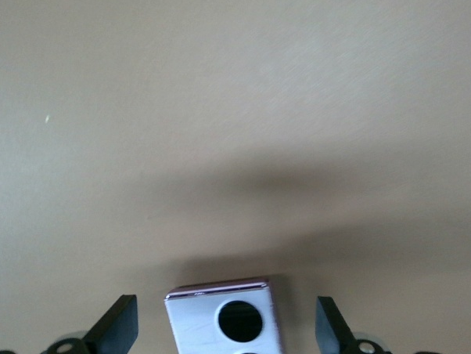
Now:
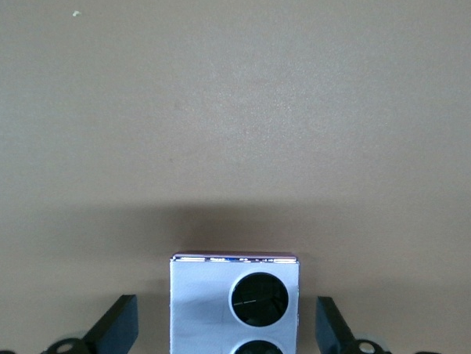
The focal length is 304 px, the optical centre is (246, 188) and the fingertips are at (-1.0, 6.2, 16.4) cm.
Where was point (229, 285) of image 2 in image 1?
[214, 313]
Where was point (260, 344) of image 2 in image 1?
out of view
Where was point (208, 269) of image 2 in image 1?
[195, 302]
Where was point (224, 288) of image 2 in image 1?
[211, 316]
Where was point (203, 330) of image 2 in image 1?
[202, 349]
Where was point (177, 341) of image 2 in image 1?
out of view
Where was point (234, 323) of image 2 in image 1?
[225, 341]
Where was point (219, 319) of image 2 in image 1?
[212, 339]
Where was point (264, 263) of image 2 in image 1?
[238, 293]
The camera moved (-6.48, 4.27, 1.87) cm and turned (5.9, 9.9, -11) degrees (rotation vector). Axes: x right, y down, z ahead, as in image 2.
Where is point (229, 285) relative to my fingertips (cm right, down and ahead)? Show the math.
In image 1: (214, 313)
Lens distortion: small
With the camera's turn undone = (214, 313) rotated by (-5.9, -9.9, 11) degrees = (127, 343)
Parallax in x = 127 − 229 = -102 px
Pixels from centre = 127 − 246 = -119 px
Depth = (focal length × move right − pixels from centre × move ahead) ÷ parallax = (304 × (-6.48) − (-119) × 1.87) ÷ (-102) = (-1969.92 − (-222.53)) ÷ (-102) = -1747.39 ÷ (-102) = 17.1 cm
Right of the camera = (x − centre x) × depth ÷ focal length = (229 − 246) × 17.1 ÷ 304 = -1.0 cm
Down from the camera = (y − centre y) × depth ÷ focal length = (285 − 188) × 17.1 ÷ 304 = 5.5 cm
Offset = (right, down, depth) − fingertips = (-1.0, 5.5, 17.1) − (-1.0, 6.2, 16.4) = (0.0, -0.7, 0.7) cm
Is that point where the fingertips would close? maybe
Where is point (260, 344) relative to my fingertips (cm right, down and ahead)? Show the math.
In image 1: out of view, so can't triangulate
Estimated depth ≈ 17.4 cm
Right of the camera = (x − centre x) × depth ÷ focal length = (260 − 246) × 17.4 ÷ 304 = 0.8 cm
Down from the camera = (y − centre y) × depth ÷ focal length = (344 − 188) × 17.4 ÷ 304 = 8.9 cm
Offset = (right, down, depth) − fingertips = (0.8, 8.9, 17.4) − (-1.0, 6.2, 16.4) = (1.8, 2.7, 1.0) cm
Is that point where the fingertips would close? no
